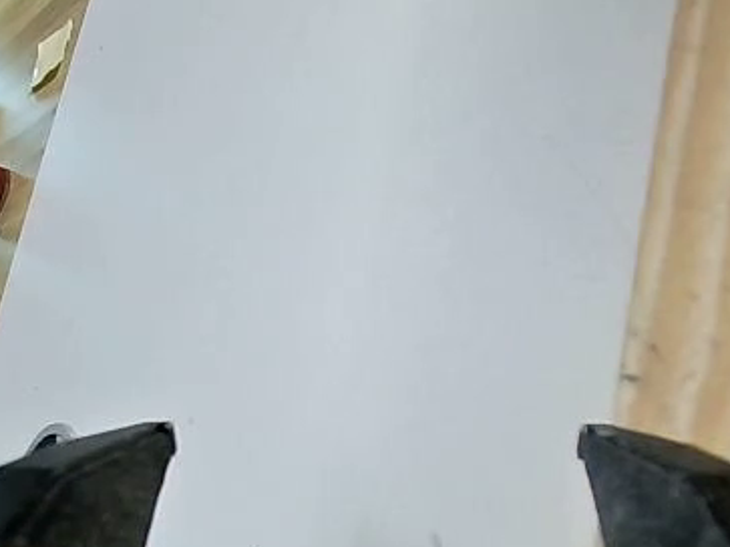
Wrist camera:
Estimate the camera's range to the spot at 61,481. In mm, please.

About 65 mm

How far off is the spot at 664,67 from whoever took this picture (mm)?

About 124 mm

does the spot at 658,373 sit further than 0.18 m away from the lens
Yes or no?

No

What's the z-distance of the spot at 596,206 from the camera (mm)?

About 126 mm

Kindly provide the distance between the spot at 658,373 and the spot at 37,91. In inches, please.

About 20.8 in

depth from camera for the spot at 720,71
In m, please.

About 0.111 m

